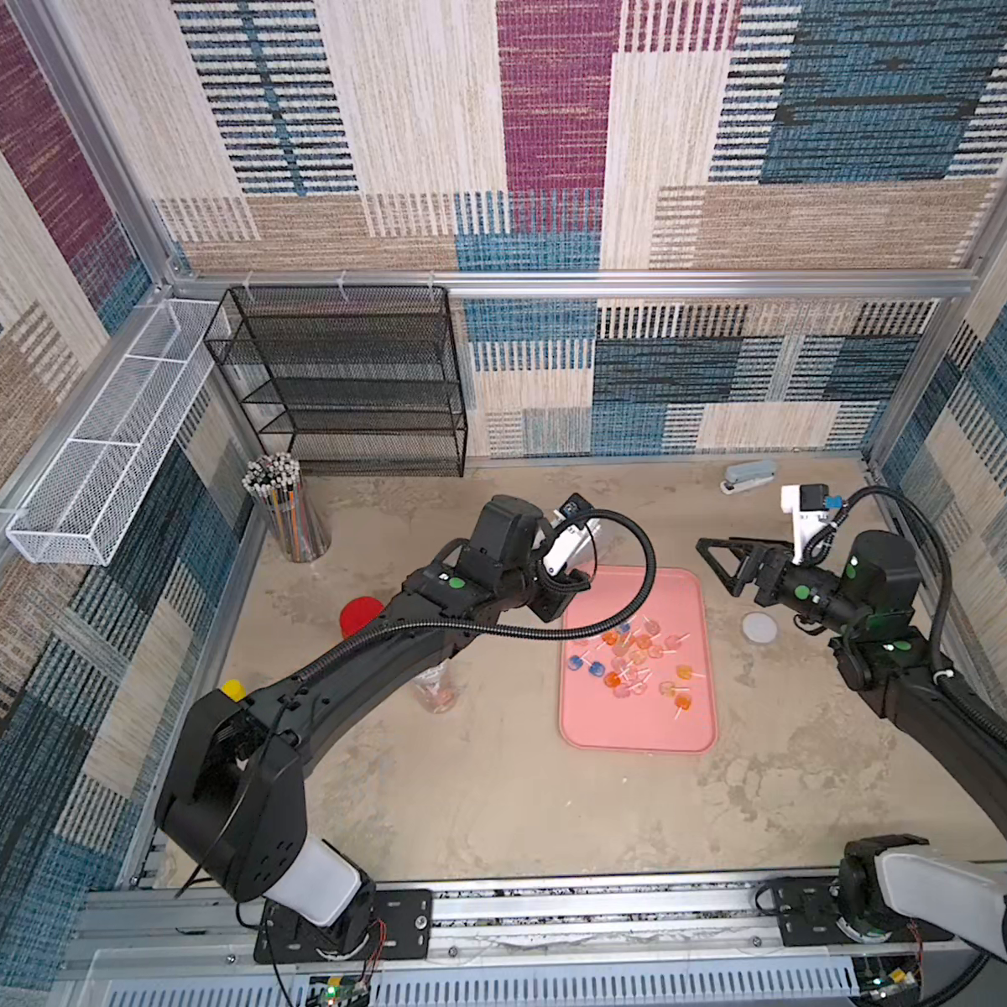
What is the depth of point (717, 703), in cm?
90.5
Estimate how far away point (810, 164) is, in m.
0.853
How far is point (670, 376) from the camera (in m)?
1.136
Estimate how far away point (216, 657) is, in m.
1.014
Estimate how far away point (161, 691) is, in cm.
92.6
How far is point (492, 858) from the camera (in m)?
0.796
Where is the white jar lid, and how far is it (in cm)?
(756, 626), 100.5 cm
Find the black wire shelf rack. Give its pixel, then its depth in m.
(343, 380), 1.125 m
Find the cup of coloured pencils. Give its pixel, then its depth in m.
(278, 478), 0.959 m
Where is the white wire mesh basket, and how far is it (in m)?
(164, 360), 0.894 m
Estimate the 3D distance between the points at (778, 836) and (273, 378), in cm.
103.8
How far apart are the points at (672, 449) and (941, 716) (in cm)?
79.3
